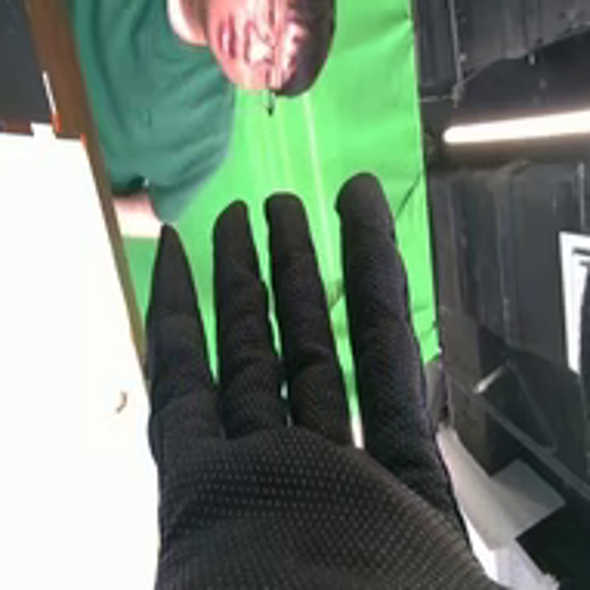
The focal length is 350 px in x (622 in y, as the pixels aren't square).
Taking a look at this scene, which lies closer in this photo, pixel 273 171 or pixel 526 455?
pixel 273 171

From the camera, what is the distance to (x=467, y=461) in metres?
3.217

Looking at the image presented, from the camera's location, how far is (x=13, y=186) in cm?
26.5

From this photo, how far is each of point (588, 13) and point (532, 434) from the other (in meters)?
1.634

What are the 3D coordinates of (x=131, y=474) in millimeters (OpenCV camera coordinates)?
(-188, 116, 390)

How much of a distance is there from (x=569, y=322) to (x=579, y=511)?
3.505 ft

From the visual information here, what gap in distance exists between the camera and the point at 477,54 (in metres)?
2.422

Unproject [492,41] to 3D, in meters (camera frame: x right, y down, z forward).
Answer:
(1.275, -0.921, 2.302)

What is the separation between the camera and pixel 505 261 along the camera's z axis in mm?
2393

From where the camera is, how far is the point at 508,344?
97.61 inches

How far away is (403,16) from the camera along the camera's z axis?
1.503 meters

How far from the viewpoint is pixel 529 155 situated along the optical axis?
85.60 inches

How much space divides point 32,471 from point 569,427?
9.622 feet

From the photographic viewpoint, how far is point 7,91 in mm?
281

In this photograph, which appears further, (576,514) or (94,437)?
(576,514)

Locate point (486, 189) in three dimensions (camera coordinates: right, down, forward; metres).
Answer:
(1.311, -0.405, 2.440)

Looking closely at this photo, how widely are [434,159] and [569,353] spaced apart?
4.182 feet

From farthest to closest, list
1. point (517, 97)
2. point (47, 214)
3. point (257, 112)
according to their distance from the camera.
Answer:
point (517, 97) → point (257, 112) → point (47, 214)

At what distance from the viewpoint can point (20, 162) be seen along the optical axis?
0.919 ft

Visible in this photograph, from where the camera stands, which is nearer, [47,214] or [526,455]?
[47,214]

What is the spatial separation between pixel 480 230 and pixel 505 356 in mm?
622

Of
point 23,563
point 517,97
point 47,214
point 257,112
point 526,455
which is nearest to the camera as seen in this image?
point 23,563

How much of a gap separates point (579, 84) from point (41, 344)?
2.466 metres
